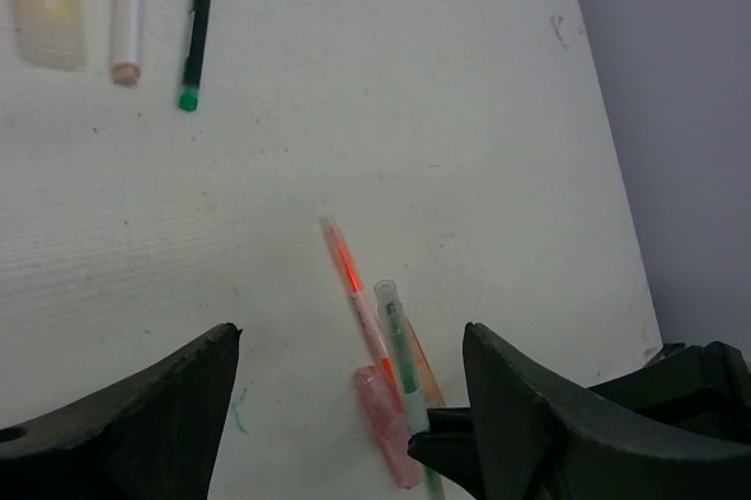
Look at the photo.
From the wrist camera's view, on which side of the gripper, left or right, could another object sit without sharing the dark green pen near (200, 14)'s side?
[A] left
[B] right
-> B
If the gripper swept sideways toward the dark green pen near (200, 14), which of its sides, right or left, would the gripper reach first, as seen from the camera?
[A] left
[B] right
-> B
